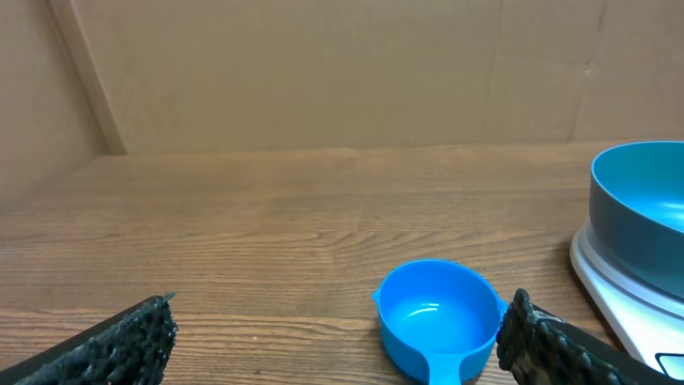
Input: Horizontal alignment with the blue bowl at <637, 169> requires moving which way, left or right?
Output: Right.
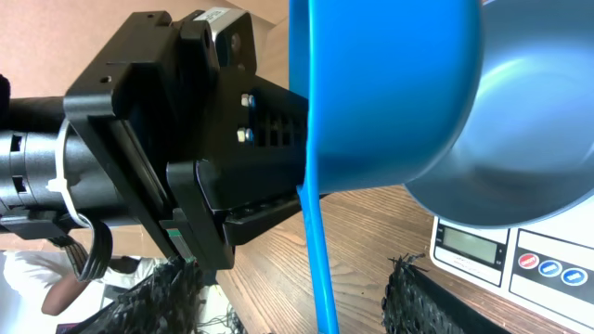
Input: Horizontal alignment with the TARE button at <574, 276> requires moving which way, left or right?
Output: Right.
